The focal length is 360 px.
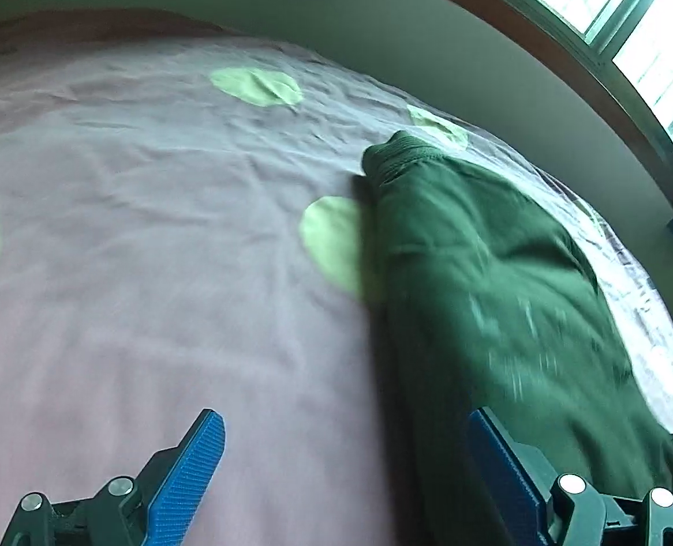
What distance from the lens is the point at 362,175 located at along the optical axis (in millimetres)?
305

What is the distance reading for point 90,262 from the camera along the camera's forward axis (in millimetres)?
151

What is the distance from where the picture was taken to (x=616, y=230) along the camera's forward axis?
2.750 ft

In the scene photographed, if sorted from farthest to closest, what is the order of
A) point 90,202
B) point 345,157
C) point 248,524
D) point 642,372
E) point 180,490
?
point 642,372
point 345,157
point 90,202
point 248,524
point 180,490

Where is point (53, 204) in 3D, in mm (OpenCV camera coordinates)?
(-167, -48, 158)

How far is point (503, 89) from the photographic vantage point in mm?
602

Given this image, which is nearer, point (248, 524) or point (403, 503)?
point (248, 524)

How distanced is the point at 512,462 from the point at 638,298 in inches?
29.17

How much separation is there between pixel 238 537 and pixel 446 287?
0.491 feet

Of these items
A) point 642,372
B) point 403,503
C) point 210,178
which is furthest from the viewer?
point 642,372

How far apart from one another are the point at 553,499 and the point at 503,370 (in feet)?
0.290

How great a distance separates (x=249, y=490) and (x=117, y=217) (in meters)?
0.161

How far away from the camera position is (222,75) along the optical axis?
1.049 ft

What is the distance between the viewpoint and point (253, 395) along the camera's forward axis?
0.151 metres

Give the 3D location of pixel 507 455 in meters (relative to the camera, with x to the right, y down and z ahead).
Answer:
(0.047, 0.048, 0.078)

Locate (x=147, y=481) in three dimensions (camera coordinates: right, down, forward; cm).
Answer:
(-4.8, 5.0, 6.7)

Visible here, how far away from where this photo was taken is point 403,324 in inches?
7.15

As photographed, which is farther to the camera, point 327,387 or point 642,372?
point 642,372

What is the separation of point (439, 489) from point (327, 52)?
26.48 inches

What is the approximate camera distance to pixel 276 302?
189mm

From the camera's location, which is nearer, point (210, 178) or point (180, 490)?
point (180, 490)

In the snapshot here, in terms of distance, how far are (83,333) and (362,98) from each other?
40.9cm

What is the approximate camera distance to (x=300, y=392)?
162 millimetres
